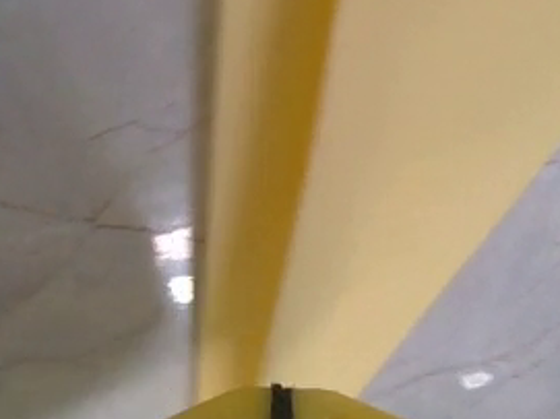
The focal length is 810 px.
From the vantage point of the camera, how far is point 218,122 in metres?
0.098

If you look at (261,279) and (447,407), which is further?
(447,407)

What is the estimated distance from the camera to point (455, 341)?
140 mm

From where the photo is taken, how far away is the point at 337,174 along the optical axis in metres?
0.112

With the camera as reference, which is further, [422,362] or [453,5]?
[422,362]

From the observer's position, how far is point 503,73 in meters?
0.123

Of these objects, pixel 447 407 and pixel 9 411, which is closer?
pixel 9 411

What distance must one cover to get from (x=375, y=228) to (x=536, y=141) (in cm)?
3.5

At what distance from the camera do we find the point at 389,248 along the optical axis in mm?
123

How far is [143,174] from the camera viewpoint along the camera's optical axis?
95 millimetres

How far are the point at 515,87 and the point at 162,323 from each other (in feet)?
0.214

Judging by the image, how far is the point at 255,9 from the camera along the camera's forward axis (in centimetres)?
9.5

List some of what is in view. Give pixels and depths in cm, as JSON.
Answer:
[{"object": "folded paper", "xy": [494, 3], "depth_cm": 11.7}]

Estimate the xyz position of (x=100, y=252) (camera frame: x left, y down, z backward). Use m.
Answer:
(0.021, 0.005, -0.096)

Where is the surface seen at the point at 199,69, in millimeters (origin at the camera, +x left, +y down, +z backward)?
(9, -17, -94)

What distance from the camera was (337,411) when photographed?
0.084 meters

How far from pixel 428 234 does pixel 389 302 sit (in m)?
0.012
